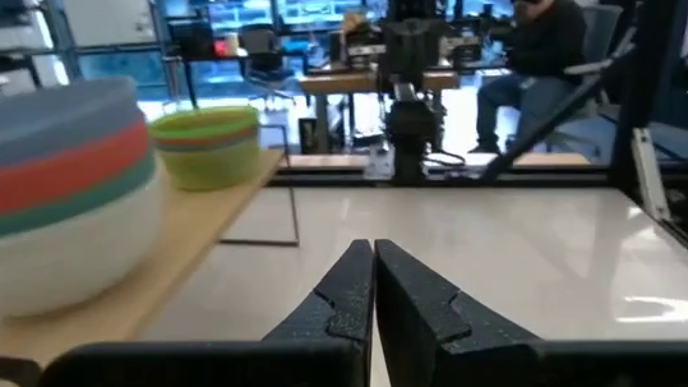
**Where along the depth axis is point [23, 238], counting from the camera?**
Roughly 205 mm from the viewpoint.

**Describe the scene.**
A black gripper points out over a pale, shiny surface, with stacks of colorful bowls on a wooden surface to the left. Behind it is a blurry workspace with desks, chairs and large windows. Someone in dark clothing sits at the right of the background.

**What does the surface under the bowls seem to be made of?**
Light-colored wood

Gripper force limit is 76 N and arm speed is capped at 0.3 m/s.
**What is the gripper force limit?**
76 N

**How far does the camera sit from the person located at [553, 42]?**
The camera is 3026 mm from the person located at [553, 42].

